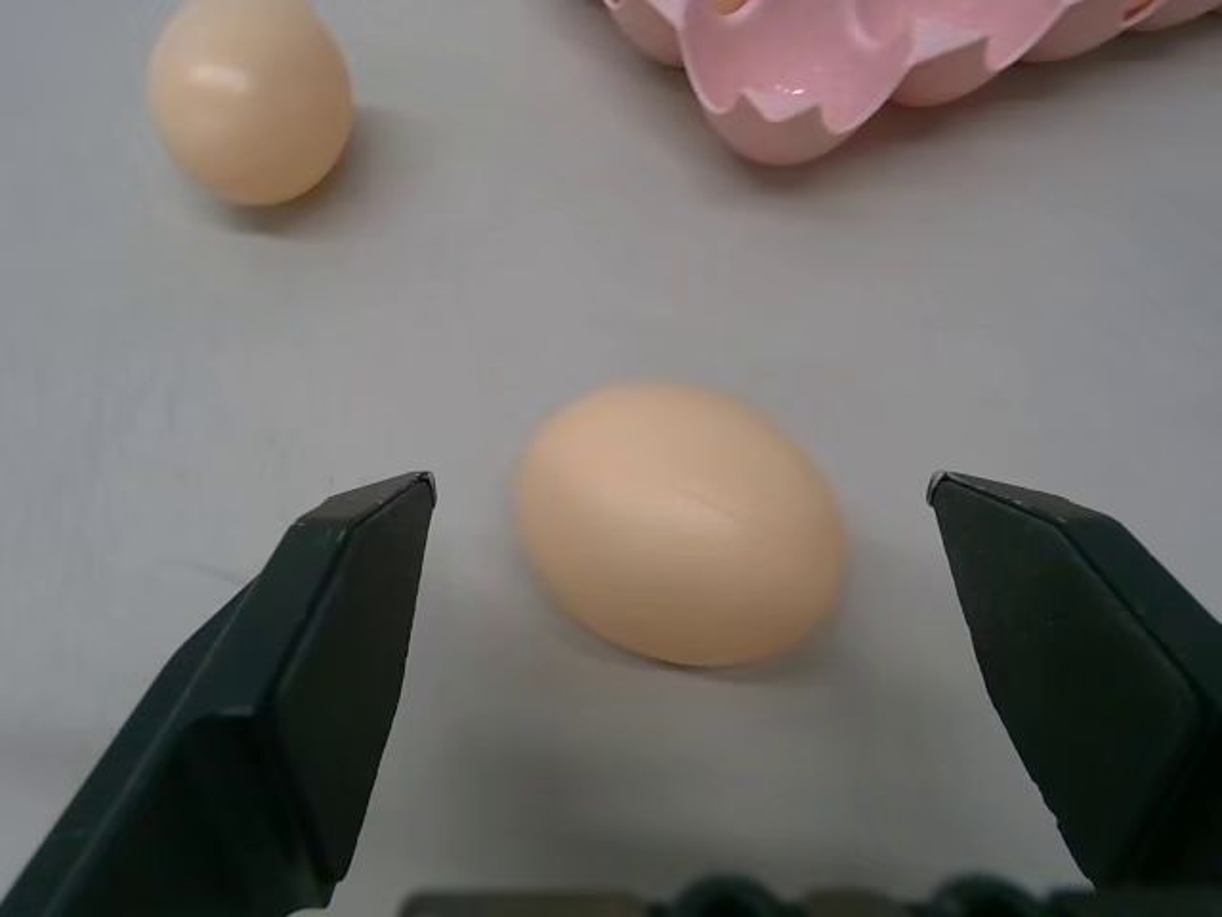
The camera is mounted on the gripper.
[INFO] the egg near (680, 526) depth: 10.3 centimetres.
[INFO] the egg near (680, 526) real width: 5.0 centimetres.
